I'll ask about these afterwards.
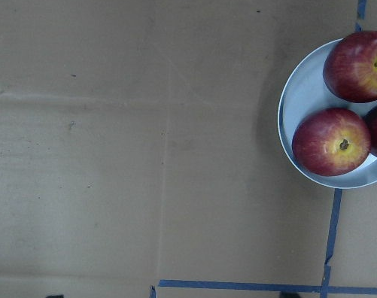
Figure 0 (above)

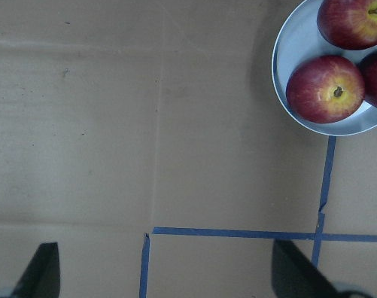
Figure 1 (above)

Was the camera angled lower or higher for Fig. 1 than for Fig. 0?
lower

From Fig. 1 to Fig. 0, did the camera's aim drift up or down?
up

